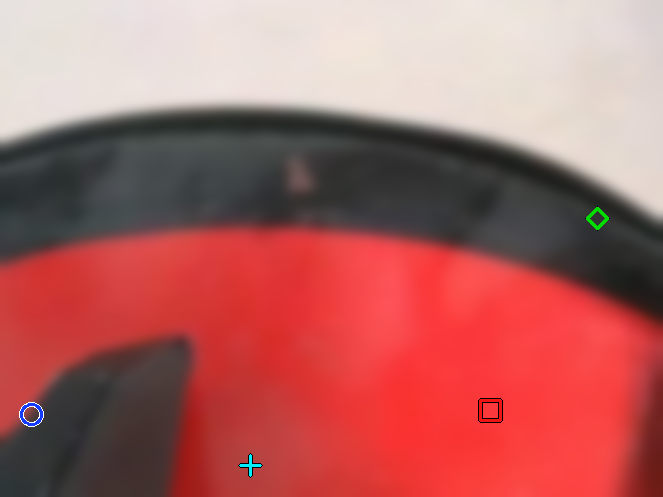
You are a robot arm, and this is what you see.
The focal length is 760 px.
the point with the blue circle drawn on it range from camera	0.071 m
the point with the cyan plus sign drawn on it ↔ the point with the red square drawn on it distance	0.034 m
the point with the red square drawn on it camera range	0.103 m
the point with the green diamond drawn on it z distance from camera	0.111 m
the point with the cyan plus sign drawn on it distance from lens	0.103 m
